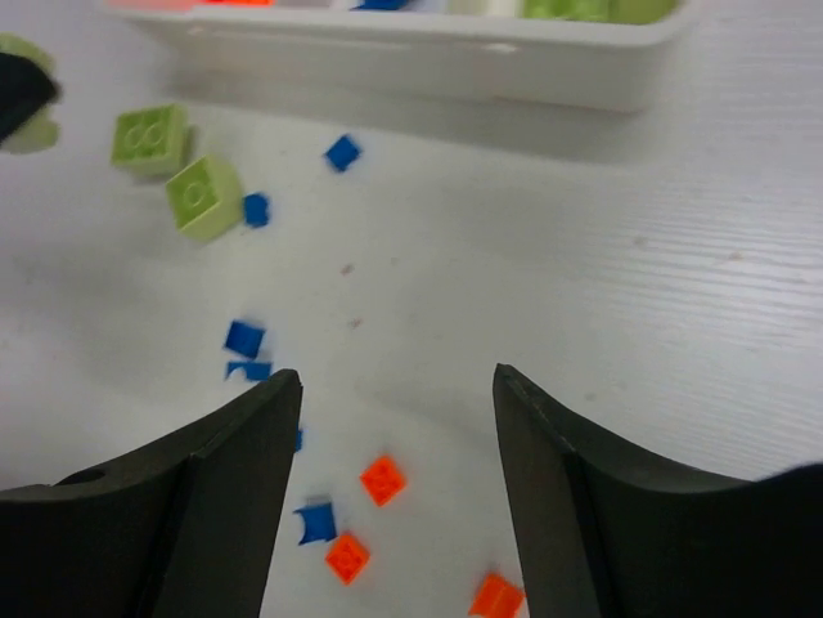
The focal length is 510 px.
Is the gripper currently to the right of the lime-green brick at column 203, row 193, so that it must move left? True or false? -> True
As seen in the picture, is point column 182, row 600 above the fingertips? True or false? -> False.
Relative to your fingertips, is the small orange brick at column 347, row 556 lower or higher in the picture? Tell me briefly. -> In the picture, the small orange brick at column 347, row 556 appears lower than the fingertips.
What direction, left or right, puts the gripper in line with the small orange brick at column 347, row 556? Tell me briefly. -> My answer: left.
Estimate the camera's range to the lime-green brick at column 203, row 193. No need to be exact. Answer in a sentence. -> The lime-green brick at column 203, row 193 sits about 26 cm away.
